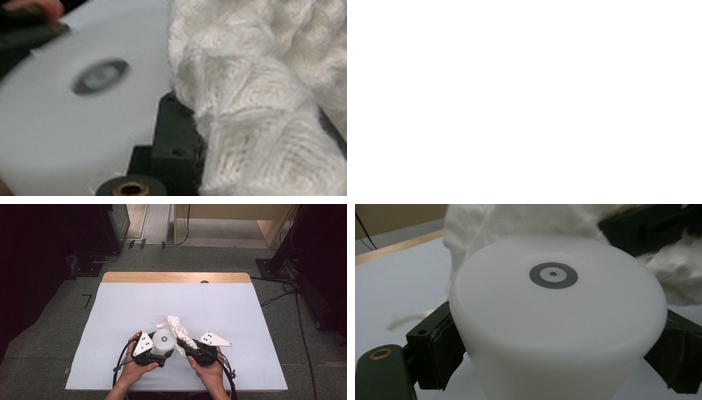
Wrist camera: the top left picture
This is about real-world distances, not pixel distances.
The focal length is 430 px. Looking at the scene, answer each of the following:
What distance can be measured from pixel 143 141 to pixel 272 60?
0.03 meters

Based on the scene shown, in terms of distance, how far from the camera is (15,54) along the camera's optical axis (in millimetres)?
175

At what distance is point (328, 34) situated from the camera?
0.11 m

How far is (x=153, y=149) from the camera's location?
82 millimetres

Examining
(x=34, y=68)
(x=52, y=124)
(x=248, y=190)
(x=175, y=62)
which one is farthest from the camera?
(x=34, y=68)

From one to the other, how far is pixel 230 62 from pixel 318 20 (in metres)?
0.04

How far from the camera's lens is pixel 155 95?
0.10 meters

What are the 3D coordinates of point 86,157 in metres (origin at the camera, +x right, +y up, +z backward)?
(-0.019, -0.013, -0.094)

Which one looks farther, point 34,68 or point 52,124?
point 34,68

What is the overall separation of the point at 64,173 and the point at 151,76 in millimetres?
34

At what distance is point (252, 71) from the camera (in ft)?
0.27

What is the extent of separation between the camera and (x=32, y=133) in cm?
12.6

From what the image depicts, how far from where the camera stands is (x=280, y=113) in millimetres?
76

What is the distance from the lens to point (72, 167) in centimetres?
9.5

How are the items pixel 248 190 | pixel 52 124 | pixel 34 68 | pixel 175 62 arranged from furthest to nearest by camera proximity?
pixel 34 68 > pixel 52 124 > pixel 175 62 > pixel 248 190

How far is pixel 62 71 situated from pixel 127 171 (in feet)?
0.22

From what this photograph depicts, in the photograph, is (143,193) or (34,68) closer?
(143,193)

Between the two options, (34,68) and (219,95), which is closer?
(219,95)

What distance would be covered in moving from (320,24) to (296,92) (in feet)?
0.13

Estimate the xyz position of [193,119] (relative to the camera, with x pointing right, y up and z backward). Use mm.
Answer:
(4, -5, -89)

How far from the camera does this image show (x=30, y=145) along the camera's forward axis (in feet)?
0.40

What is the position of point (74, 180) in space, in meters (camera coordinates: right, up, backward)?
(-0.021, -0.018, -0.095)
